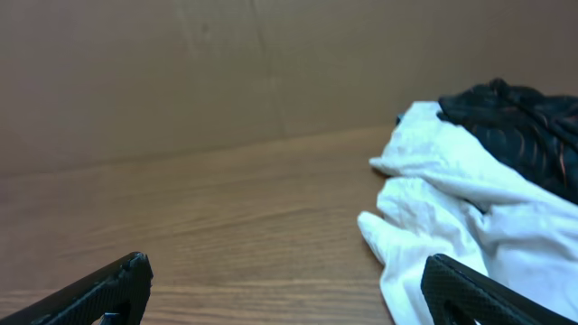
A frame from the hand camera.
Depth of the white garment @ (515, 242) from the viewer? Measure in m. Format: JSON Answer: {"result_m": 0.225}
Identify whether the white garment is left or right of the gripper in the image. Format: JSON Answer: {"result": "right"}
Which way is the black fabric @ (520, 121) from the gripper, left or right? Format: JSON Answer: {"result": "right"}
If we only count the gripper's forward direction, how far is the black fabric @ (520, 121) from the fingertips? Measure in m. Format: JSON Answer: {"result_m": 0.302}
